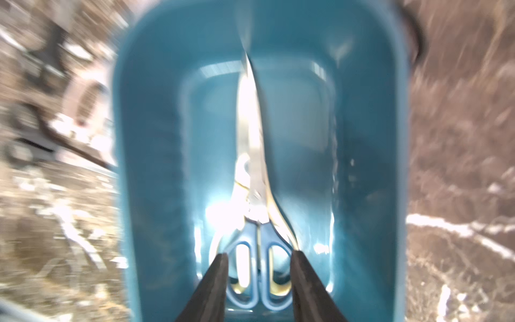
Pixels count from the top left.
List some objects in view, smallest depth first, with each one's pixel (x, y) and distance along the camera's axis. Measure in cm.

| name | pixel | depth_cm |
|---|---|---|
| blue plastic bin | [332, 76] | 15.1 |
| pink plastic object | [95, 131] | 17.9 |

